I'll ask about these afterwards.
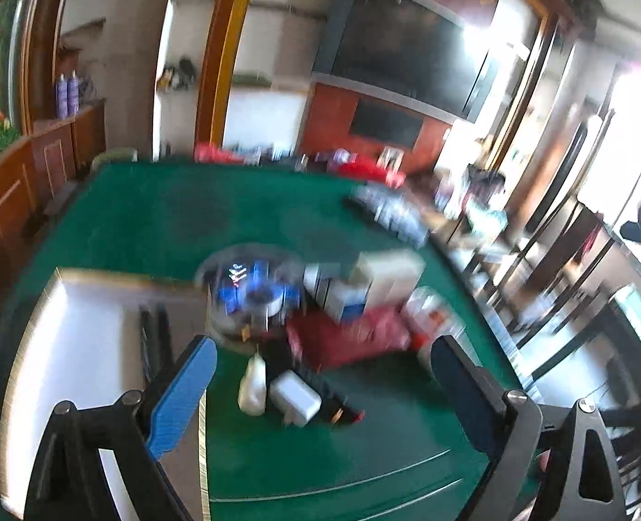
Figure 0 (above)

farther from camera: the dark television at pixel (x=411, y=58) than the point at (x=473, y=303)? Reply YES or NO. YES
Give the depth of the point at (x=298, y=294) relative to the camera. Around 15.4 inches
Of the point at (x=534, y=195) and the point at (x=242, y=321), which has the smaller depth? The point at (x=242, y=321)
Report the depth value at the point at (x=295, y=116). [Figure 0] Around 58.9 inches
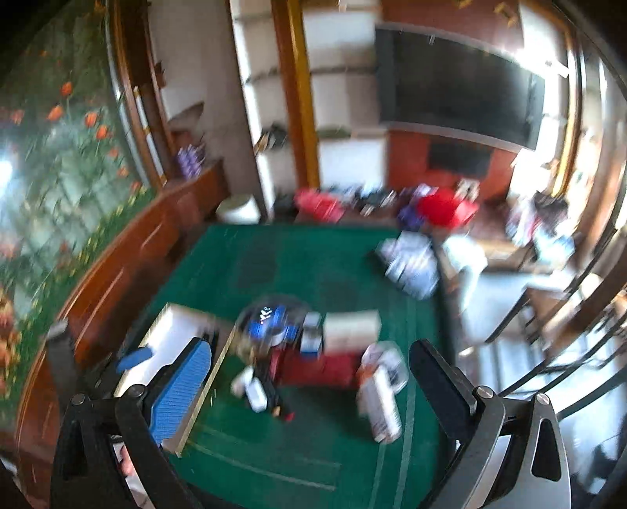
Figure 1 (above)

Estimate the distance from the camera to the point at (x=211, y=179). Around 62.8 inches
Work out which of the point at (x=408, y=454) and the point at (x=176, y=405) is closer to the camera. The point at (x=176, y=405)
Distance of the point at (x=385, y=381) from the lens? Around 13.8 inches
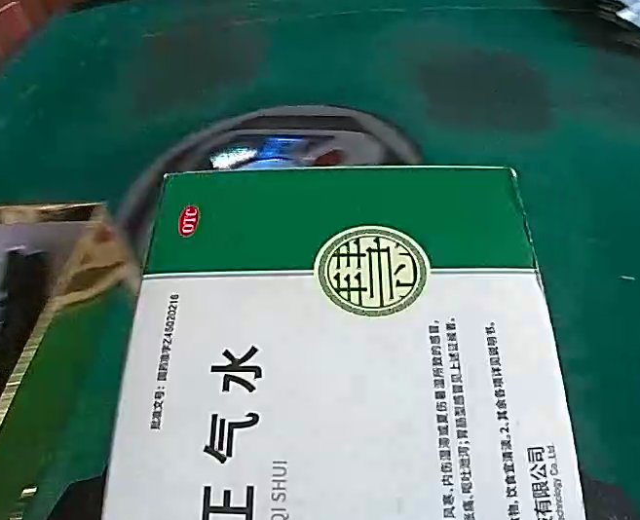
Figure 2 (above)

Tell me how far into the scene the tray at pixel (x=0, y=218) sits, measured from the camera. Around 13.4 inches
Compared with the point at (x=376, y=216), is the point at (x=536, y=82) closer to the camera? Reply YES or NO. NO
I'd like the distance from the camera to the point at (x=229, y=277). Around 4.0 inches
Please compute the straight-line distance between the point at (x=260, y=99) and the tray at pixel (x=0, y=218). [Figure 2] Around 8.1 inches
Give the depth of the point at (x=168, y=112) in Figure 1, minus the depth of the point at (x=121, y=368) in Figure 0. 44.8 inches
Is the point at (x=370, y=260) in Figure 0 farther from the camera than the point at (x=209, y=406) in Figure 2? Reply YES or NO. YES
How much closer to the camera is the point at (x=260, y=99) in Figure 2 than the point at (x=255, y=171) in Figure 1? 45.3 inches
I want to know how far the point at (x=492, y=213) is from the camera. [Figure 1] Around 56.5 inches
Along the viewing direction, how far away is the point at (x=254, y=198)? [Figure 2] Around 4.4 inches
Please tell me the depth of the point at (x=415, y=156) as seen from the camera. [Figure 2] Around 14.1 inches
